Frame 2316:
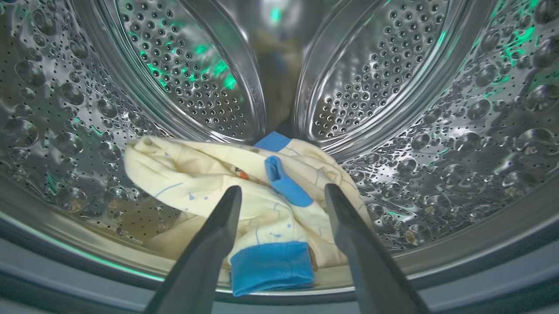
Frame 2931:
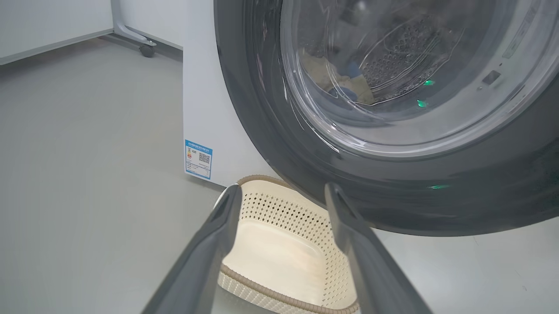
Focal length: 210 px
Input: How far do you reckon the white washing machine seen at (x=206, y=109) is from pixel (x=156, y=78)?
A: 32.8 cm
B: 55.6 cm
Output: B
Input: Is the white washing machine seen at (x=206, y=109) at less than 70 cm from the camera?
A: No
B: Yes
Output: B
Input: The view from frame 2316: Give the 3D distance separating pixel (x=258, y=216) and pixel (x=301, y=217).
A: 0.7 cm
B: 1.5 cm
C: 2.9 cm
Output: C
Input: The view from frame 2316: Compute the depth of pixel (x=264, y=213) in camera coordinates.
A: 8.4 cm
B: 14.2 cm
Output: B
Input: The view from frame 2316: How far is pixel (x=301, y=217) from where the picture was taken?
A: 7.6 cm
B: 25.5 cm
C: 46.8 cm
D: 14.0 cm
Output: D
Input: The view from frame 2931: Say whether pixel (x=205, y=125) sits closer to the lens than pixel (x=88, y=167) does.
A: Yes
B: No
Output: A
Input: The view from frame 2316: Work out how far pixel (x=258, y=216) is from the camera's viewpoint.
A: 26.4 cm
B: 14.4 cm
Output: B
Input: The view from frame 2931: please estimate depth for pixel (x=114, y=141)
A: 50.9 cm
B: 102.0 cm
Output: A
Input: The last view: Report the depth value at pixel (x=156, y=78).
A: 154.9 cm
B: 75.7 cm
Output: B
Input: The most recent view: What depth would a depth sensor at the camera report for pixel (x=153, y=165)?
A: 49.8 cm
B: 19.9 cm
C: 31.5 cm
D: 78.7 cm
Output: A
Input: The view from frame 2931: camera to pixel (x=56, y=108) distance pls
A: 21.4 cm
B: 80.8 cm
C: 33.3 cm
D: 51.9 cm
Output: D
